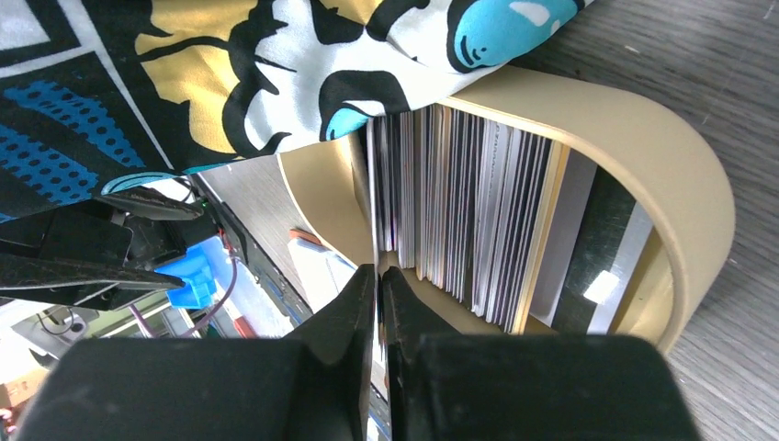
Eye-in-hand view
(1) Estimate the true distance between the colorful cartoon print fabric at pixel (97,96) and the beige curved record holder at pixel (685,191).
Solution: 0.127 m
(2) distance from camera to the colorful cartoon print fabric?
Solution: 0.085 m
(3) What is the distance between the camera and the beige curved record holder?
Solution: 0.083 m
